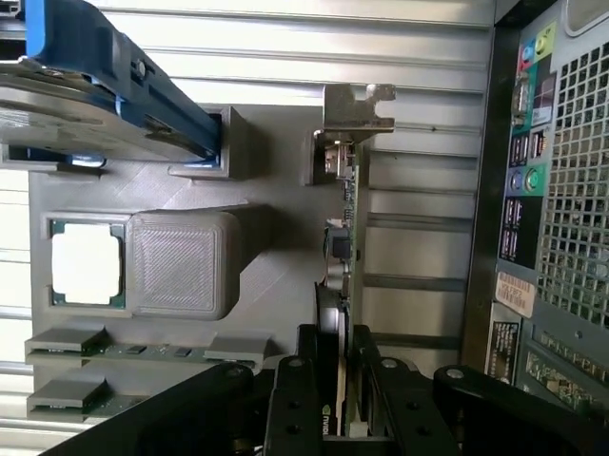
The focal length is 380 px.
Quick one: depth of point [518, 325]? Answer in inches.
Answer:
8.9in, roughly.
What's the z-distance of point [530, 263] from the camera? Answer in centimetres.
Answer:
Roughly 19.0cm.
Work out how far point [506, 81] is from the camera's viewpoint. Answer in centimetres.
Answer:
Maybe 21.2cm.
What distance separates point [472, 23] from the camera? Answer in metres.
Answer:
I'd say 0.229m.
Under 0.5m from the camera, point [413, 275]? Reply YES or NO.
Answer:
YES
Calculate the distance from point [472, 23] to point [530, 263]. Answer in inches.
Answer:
I get 5.9in.
